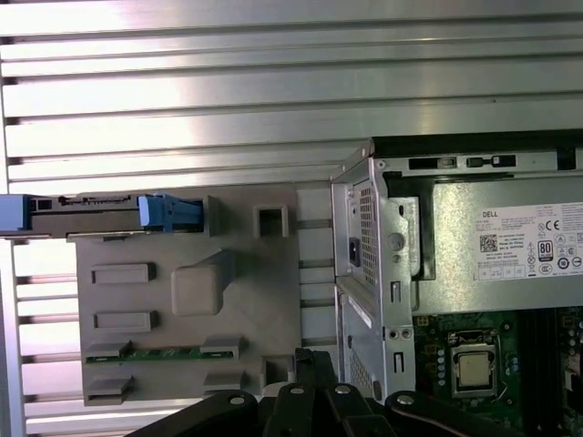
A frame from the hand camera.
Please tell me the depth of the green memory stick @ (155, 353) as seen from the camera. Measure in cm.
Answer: 34.2
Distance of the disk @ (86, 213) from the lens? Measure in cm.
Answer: 20.4
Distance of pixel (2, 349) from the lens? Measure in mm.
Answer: 357
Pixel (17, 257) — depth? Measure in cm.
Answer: 35.7
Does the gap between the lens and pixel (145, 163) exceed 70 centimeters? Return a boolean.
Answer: false
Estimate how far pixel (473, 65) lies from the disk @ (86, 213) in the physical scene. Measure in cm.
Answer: 37.8
